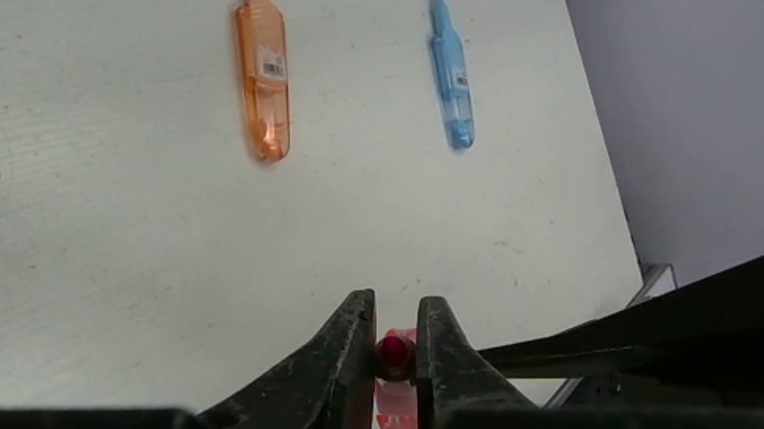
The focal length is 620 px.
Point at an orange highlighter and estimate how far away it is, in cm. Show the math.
Pixel: (260, 19)
Edge pixels: (239, 57), (286, 53)
Apparent size = √((286 - 239)² + (57 - 53)²) = 47 px
Real size ≈ 2.6 cm
Distance from the camera = focal length × real size / apparent size = 620 × 2.6 / 47 = 34.3 cm
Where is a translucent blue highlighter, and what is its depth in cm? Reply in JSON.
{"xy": [449, 52], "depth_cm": 45.0}
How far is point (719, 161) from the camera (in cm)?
65.1
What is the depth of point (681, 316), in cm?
18.2
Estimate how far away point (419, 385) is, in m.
0.090
